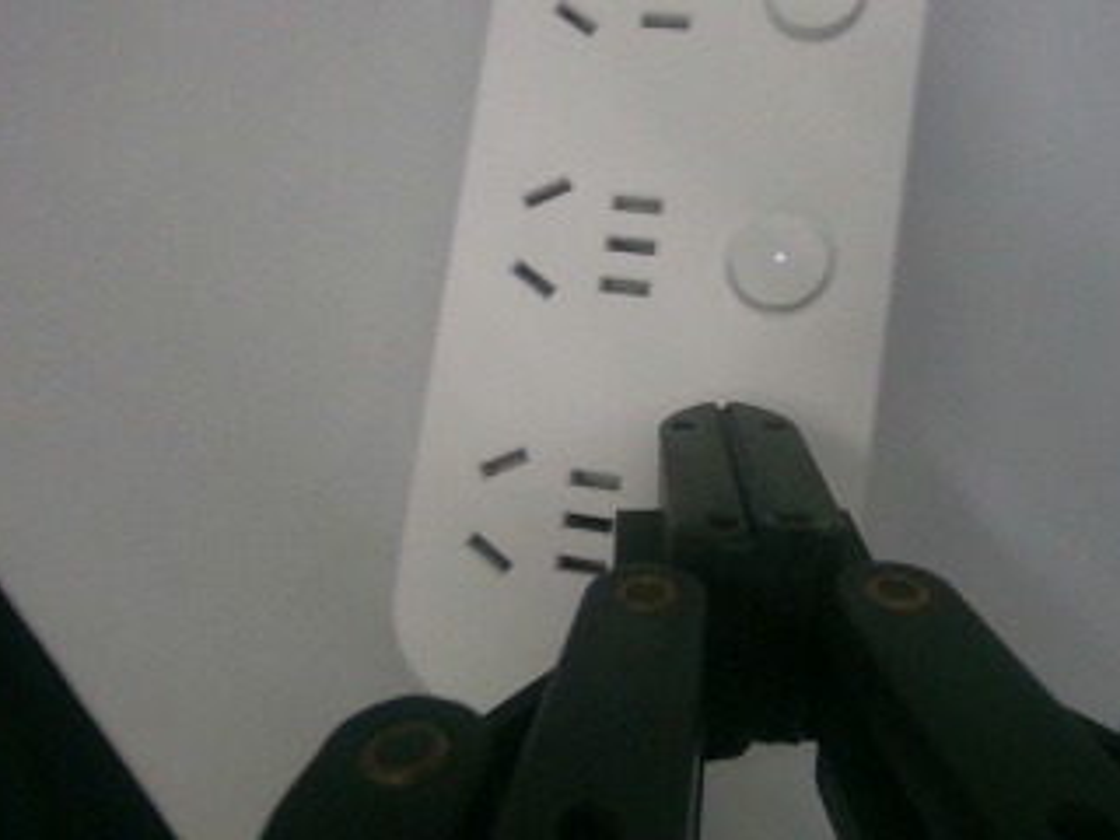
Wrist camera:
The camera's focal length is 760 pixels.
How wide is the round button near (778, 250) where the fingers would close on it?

About 1.4cm.

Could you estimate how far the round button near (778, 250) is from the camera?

About 10.9cm.

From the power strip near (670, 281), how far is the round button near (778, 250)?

About 1.6cm.

